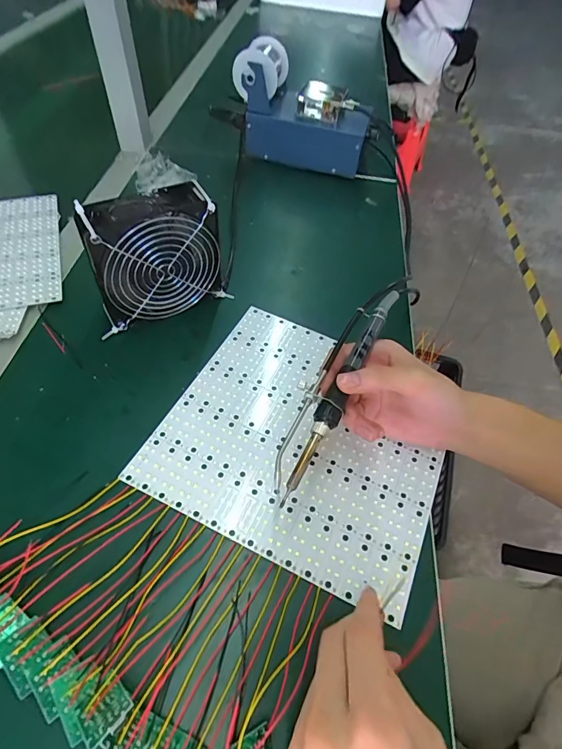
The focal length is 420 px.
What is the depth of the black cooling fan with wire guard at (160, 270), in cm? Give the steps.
Opposite edges: (141, 194), (169, 318)
True size ≈ 12.3 cm
Size in the image = √((169 - 141)² + (318 - 194)²) = 127 px
Depth = focal length · true size / size in the image = 420 · 12.3 / 127 = 40.7 cm
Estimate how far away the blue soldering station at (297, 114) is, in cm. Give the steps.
Opposite edges: (271, 36), (271, 162)
True size ≈ 18.6 cm
Size in the image = 162 - 36 = 126 px
Depth = focal length · true size / size in the image = 420 · 18.6 / 126 = 62.0 cm
